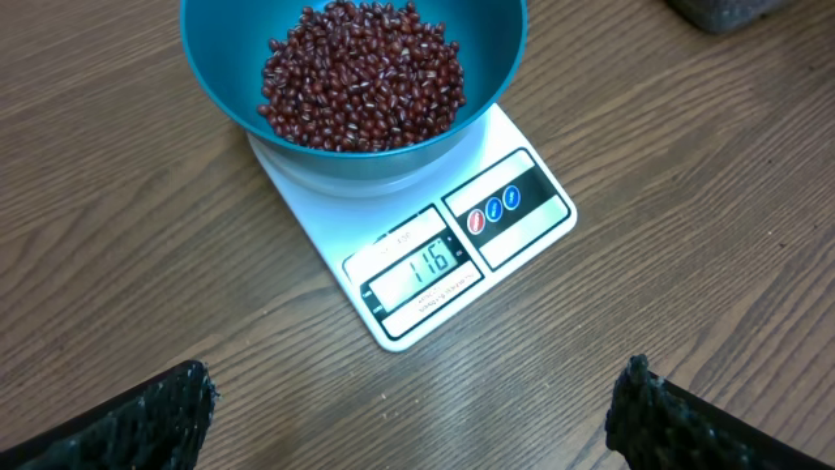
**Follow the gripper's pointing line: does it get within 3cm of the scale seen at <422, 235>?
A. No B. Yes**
A

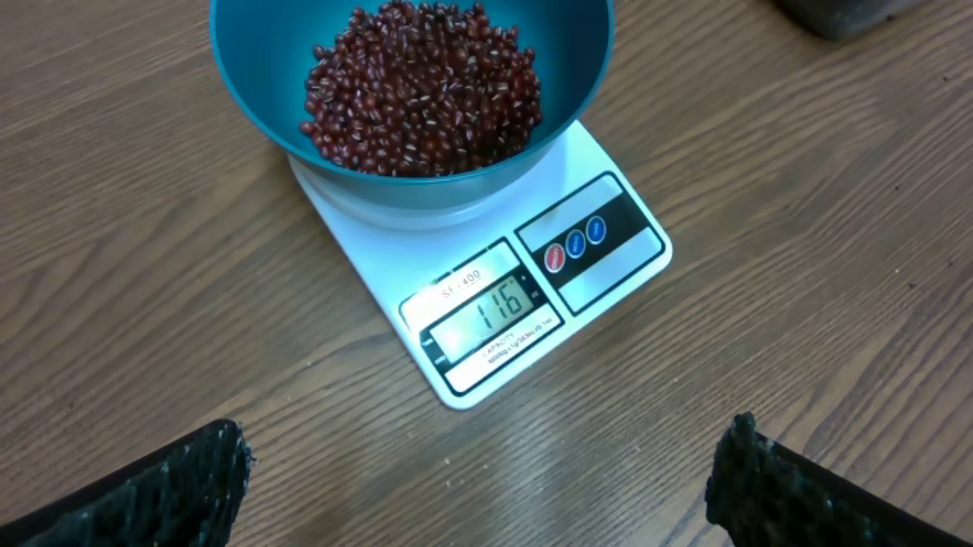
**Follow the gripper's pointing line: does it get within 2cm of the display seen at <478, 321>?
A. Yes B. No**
B

